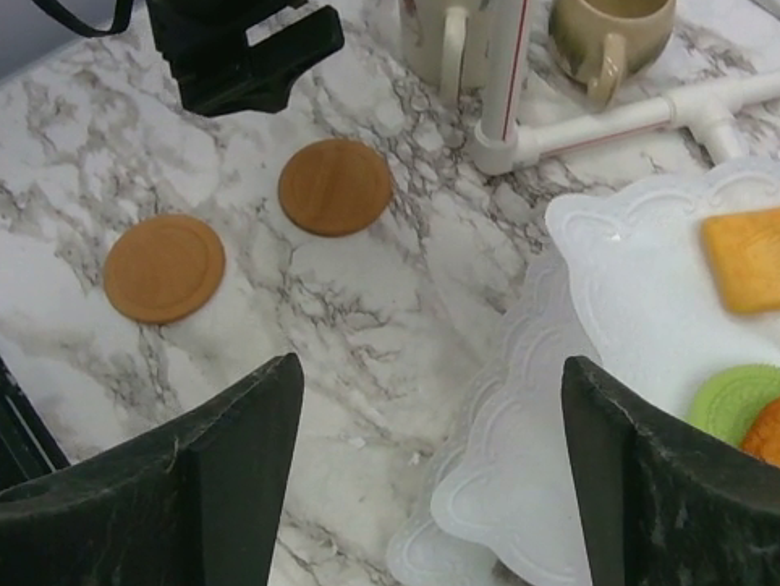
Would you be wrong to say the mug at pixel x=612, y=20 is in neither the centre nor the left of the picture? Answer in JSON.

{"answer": "no"}

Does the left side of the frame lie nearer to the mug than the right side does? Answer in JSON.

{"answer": "no"}

